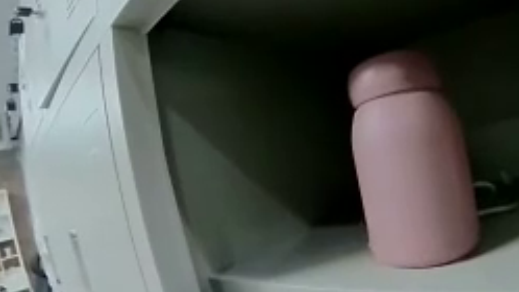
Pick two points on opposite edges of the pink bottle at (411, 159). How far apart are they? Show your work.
Actual size ≈ 7.1 cm
Edge pixels: (355, 170), (465, 149)
Apparent size = √((465 - 355)² + (170 - 149)²) = 112 px
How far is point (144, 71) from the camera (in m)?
0.210
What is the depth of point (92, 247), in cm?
30.3
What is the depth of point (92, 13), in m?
0.218
